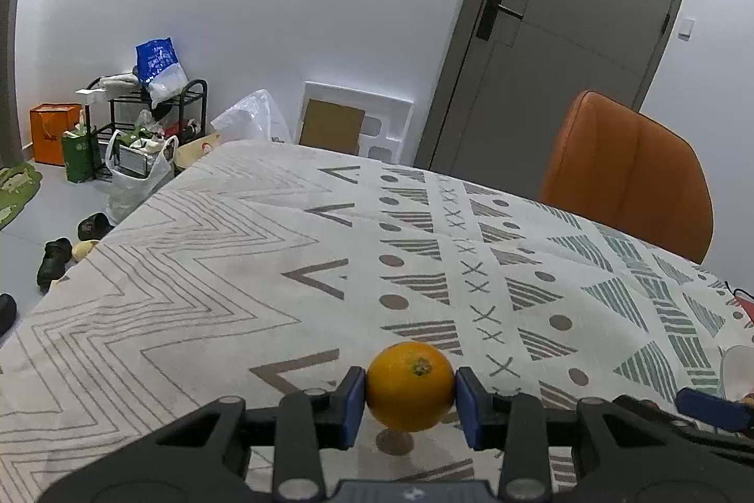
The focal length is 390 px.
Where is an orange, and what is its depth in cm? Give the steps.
Position in the image: (409, 386)
Edges: (408, 431), (412, 341)
Span in pixels = √((412 - 408)² + (431 - 341)²) = 90 px
Actual span ≈ 3.3 cm
Distance = focal length · actual span / span in pixels = 390 · 3.3 / 90 = 14.3 cm
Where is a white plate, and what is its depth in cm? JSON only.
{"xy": [736, 363], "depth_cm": 25.3}
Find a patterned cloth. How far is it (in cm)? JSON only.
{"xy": [276, 266], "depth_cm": 24.4}
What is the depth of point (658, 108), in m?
1.264
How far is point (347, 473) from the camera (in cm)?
15.6
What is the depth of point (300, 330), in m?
0.206
